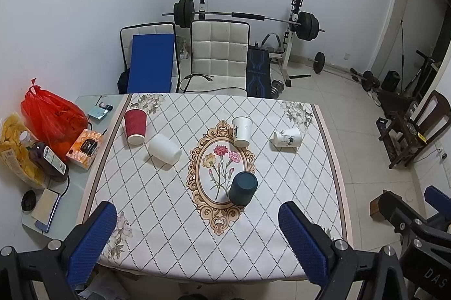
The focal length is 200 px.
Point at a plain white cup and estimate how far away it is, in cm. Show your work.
Location: (161, 147)
Edge pixels: (150, 141), (179, 156)
Span in pixels = √((179 - 150)² + (156 - 141)²) = 33 px
Physical span ≈ 10.6 cm
Depth = focal length · physical span / span in pixels = 200 · 10.6 / 33 = 64.2 cm
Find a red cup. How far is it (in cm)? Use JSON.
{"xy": [134, 117], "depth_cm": 67.9}
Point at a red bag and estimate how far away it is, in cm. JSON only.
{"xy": [56, 120], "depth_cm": 60.7}
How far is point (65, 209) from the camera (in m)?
0.559
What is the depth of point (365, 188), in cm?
124.4
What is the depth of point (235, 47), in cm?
123.9
